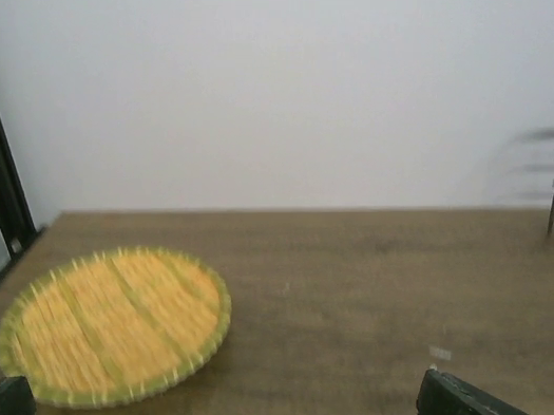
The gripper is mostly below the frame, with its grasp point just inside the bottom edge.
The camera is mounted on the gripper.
Q: how far do I still have to push forward to be even with the orange-yellow grid-patterned plate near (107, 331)
A: approximately 7.8 inches
Q: what sideways move puts the gripper in line with the orange-yellow grid-patterned plate?
A: 3.6 inches left
